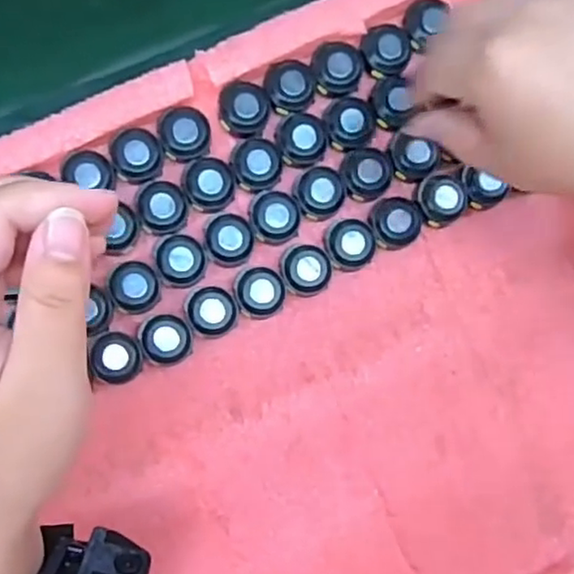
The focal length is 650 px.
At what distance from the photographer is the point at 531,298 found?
1.373ft

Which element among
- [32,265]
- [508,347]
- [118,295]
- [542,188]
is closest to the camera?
[32,265]

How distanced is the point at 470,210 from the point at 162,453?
0.783 ft

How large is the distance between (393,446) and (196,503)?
4.86 inches

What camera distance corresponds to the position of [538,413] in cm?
40.8

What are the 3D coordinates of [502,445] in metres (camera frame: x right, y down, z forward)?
(0.131, 0.099, 0.400)

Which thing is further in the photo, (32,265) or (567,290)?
(567,290)

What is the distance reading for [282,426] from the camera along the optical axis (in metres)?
0.379

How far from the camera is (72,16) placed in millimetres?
440

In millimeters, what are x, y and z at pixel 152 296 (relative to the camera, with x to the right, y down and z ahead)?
(-77, 7, 369)

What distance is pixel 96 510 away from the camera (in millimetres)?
348

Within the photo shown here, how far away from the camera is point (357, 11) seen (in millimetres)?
423

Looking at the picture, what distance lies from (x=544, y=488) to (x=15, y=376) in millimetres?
335

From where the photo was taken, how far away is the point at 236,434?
0.372m

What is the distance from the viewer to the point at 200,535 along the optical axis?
356 millimetres

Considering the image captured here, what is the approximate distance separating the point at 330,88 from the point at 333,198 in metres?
0.066

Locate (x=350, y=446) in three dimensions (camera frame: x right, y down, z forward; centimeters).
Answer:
(3.8, 9.7, 38.5)

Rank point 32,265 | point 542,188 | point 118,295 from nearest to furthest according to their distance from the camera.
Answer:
point 32,265, point 542,188, point 118,295

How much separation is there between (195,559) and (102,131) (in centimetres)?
24.9

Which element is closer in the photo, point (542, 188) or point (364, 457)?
point (542, 188)

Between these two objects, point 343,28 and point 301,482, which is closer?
point 301,482

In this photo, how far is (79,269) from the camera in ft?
0.636

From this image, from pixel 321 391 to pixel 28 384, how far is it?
0.224 metres
